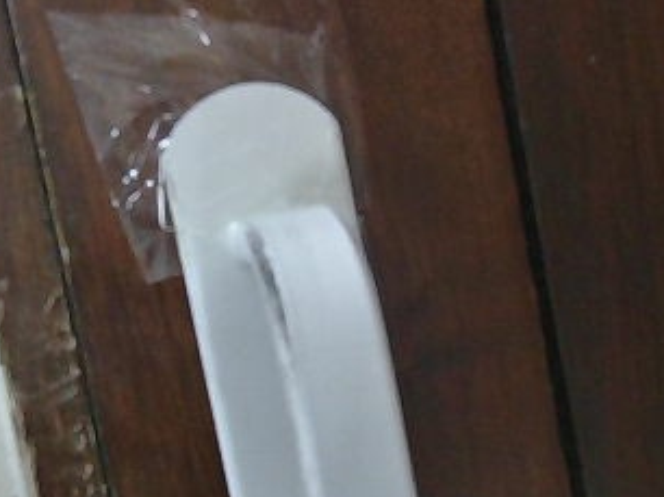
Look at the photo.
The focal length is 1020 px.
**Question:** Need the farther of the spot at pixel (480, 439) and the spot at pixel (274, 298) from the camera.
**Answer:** the spot at pixel (480, 439)

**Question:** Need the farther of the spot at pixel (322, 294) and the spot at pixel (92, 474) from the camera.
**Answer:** the spot at pixel (92, 474)

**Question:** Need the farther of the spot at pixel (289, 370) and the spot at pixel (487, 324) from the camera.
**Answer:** the spot at pixel (487, 324)

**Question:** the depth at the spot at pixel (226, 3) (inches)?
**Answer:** approximately 6.7 in

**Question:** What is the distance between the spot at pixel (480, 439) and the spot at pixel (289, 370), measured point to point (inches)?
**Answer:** approximately 2.0 in

